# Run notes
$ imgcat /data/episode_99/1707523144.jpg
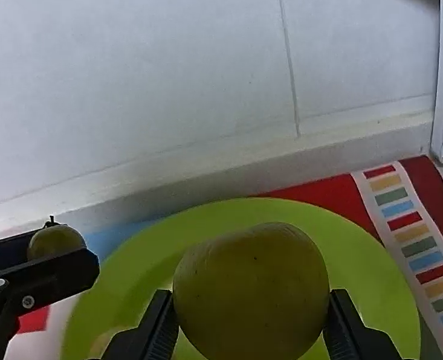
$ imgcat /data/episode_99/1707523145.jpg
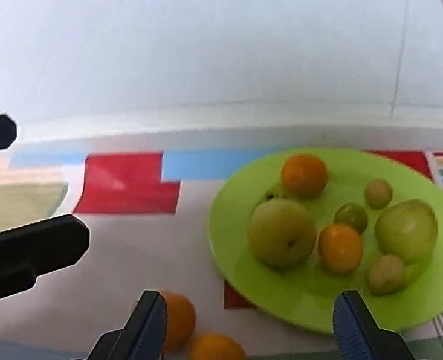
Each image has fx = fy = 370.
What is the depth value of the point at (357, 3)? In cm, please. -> 31.6 cm
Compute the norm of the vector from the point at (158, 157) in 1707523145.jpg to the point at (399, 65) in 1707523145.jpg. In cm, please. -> 27.4 cm
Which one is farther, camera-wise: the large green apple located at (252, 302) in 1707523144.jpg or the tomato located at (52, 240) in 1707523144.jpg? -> the tomato
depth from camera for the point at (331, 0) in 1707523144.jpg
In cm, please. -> 24.0 cm
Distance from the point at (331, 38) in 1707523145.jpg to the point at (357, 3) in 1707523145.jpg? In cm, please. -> 4.5 cm
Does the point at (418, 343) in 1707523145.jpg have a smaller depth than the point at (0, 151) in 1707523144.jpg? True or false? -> true
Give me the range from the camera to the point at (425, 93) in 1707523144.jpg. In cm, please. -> 29.2 cm
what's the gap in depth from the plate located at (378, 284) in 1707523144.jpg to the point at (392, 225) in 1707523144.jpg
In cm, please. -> 4.9 cm
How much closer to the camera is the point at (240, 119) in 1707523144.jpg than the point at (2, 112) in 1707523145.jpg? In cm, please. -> 10.0 cm
